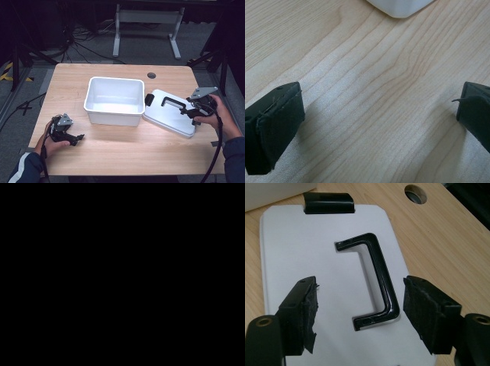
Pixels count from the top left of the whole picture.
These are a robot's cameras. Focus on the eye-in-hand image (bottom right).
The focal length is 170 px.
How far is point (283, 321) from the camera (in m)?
0.070
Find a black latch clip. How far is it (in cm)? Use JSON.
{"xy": [327, 202], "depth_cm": 22.4}
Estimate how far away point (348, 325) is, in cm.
18.0
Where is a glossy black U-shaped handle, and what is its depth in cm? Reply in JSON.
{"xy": [384, 280], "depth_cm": 18.5}
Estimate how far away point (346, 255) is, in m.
0.211
